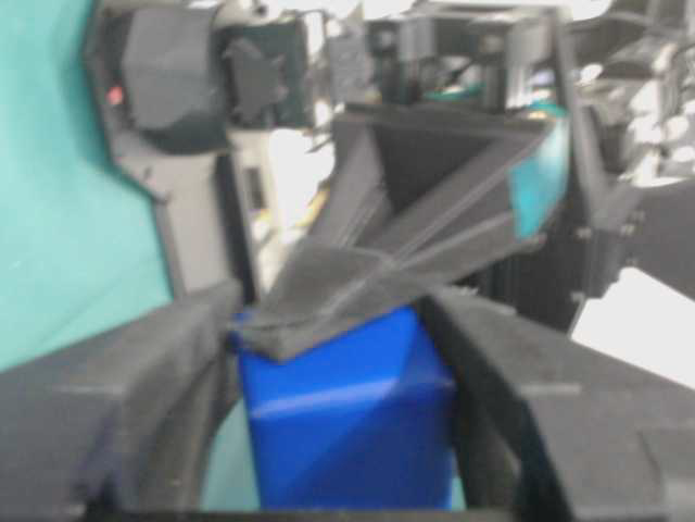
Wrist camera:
The camera's distance to the blue block @ (348, 436) comes out to 13.7 cm.
The camera's distance to the spot at (353, 159) comes out to 18.4 cm.
From the lens, the spot at (389, 497) is about 14.6 cm away.
